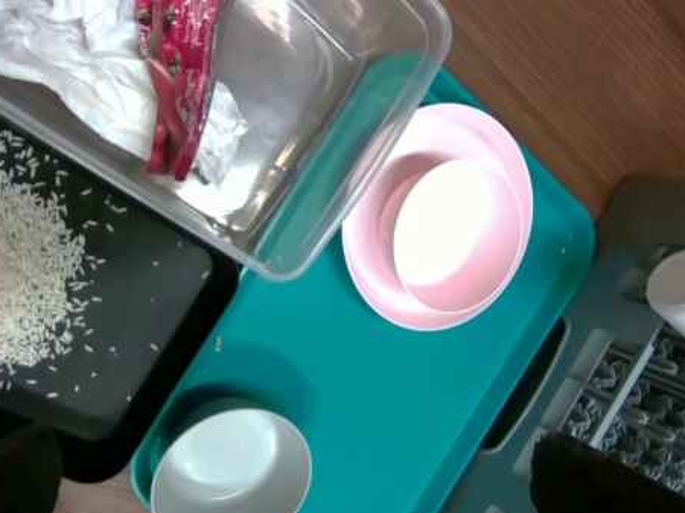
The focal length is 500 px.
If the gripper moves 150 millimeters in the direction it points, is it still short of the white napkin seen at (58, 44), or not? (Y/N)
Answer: Y
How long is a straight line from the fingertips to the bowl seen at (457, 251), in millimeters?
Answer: 375
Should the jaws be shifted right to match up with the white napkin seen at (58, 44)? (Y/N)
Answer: N
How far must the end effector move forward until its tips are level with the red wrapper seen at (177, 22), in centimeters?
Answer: 24.7
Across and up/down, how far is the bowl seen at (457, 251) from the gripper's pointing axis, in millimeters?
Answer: right by 140 / down by 102
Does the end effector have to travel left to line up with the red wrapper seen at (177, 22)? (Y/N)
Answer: Y
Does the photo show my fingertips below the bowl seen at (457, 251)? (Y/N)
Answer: Y
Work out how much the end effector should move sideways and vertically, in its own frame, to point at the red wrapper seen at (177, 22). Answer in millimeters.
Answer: left by 70 / up by 79
